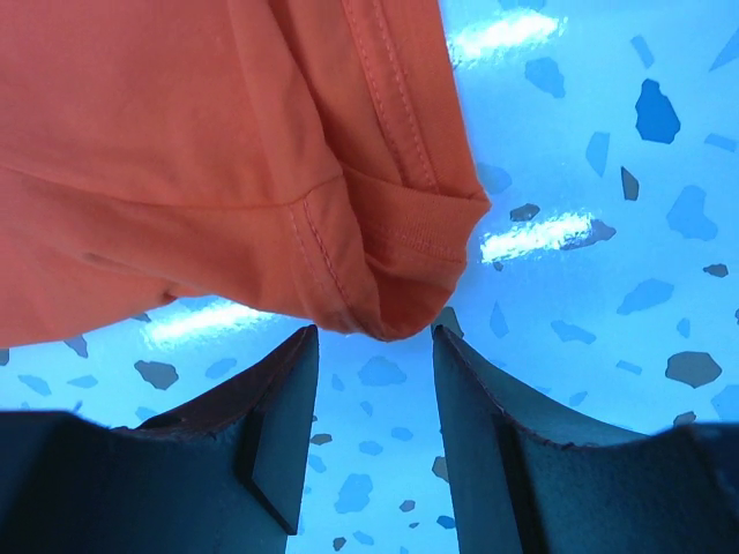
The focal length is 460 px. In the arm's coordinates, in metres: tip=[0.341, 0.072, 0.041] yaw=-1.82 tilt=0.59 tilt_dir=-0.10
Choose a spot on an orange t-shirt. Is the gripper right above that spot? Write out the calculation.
Orange t-shirt: at (262, 155)
Going straight down, the gripper lands at: (376, 330)
Offset right in the picture ≈ -0.041 m
Offset up in the picture ≈ 0.058 m
Picture right, in the arm's axes = (cos(yaw), sin(yaw)) = (cos(-1.82), sin(-1.82)) = (-0.247, -0.969)
Picture up, in the arm's axes = (-sin(yaw), cos(yaw)) = (0.969, -0.247)
Move = offset right * picture right + offset up * picture up = -0.041 * (-0.247, -0.969) + 0.058 * (0.969, -0.247) = (0.066, 0.025) m
Goal = tip + move = (0.341, 0.072) + (0.066, 0.025) = (0.407, 0.097) m
Distance to move = sqrt(0.066^2 + 0.025^2) = 0.071 m
Lined up (within 0.02 m)? 0.071 >= 0.02, so no
